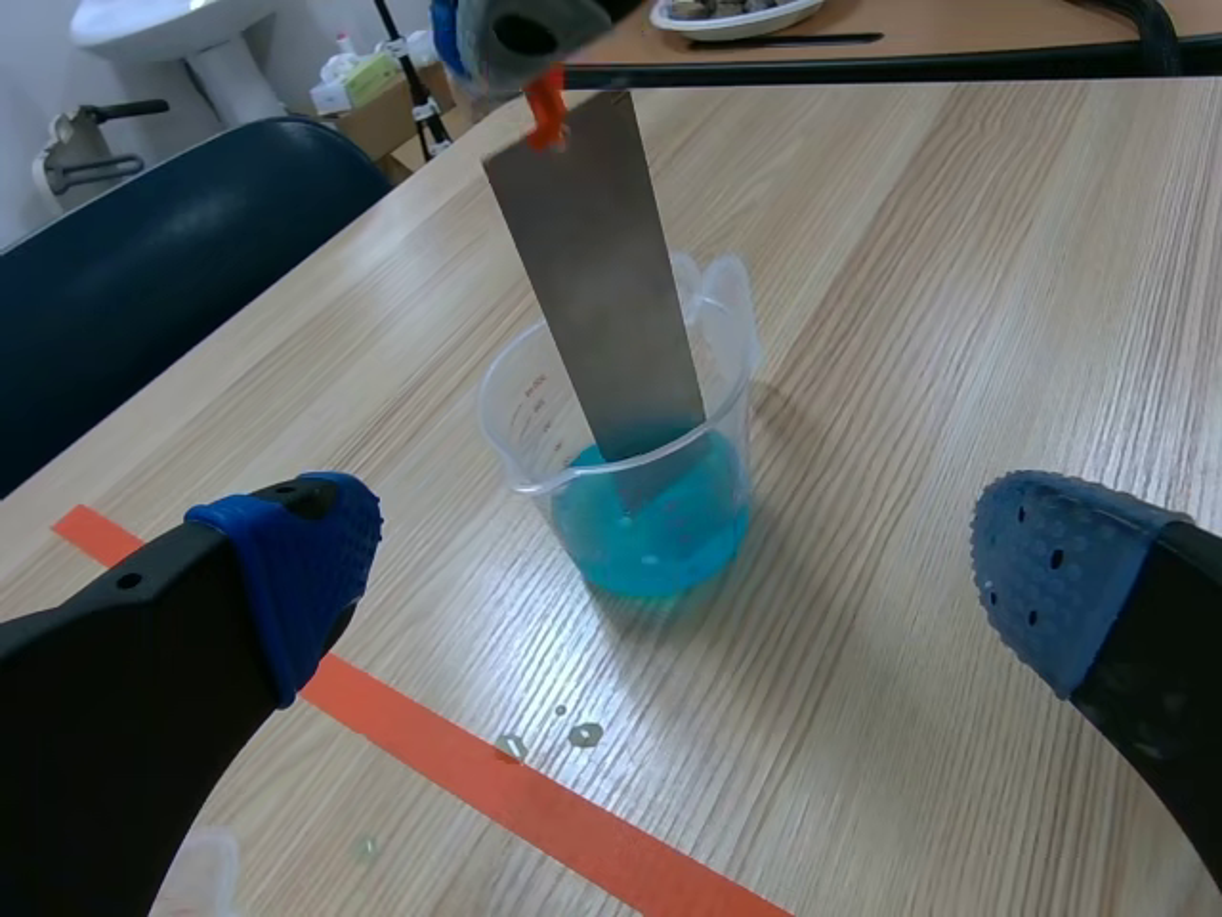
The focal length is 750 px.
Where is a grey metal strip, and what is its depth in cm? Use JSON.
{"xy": [602, 268], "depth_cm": 21.5}
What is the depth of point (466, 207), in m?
0.579
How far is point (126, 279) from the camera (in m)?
0.569
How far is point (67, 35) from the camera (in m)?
1.917
